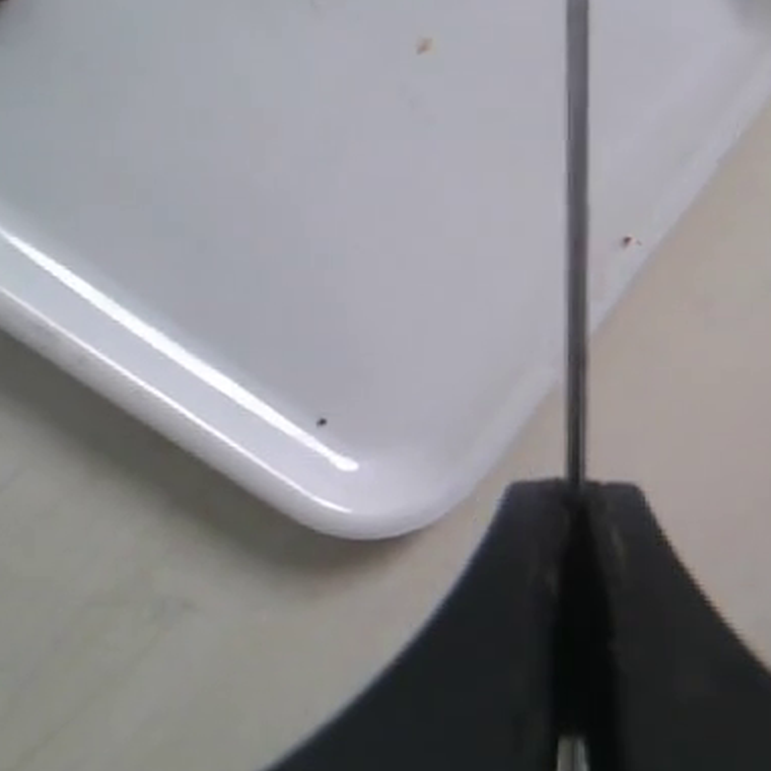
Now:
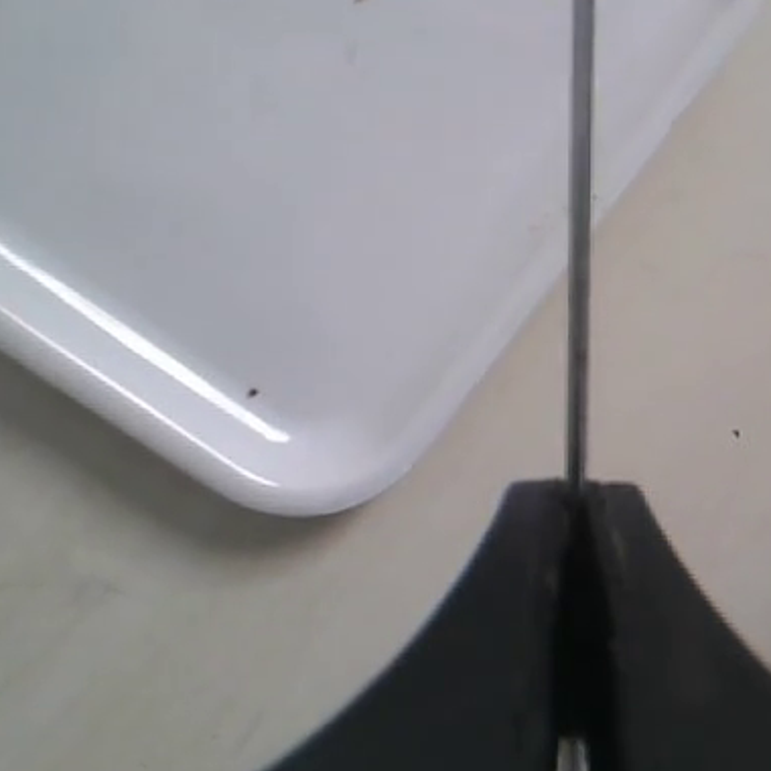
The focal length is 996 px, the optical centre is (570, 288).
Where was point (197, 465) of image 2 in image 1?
[272, 493]
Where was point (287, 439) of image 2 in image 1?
[356, 467]
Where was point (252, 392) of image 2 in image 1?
[321, 422]
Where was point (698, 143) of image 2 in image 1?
[745, 174]
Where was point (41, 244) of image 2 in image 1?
[127, 287]
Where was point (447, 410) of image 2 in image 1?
[504, 438]
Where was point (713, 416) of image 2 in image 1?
[758, 439]
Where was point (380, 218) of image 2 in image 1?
[440, 254]
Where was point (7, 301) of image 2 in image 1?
[97, 342]
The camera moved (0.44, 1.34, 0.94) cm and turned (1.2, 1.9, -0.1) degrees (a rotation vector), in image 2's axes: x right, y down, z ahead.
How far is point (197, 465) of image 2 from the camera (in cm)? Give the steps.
Match in image 1: (272, 493)
Lens distortion: small
With the camera's turn undone = (272, 493) rotated by (-1.2, -1.9, 0.1) degrees = (234, 517)
Shift in y = 517 − 465 = 52 px
Pixels from centre = 517 − 288 = 229 px
Depth = (focal length × move down − pixels from centre × move ahead) / shift = (996 × 1.34 − 229 × 0.94) / 52 = (1334.64 − 215.26) / 52 = 1119.38 / 52 = 21.5 cm
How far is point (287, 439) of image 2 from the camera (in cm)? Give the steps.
Match in image 1: (356, 467)
Lens distortion: small
With the camera's turn undone = (356, 467) rotated by (-1.2, -1.9, 0.1) degrees = (320, 490)
Shift in y = 490 − 439 = 51 px
Pixels from centre = 490 − 288 = 202 px
Depth = (focal length × move down − pixels from centre × move ahead) / shift = (996 × 1.34 − 202 × 0.94) / 51 = (1334.64 − 189.88) / 51 = 1144.76 / 51 = 22.4 cm
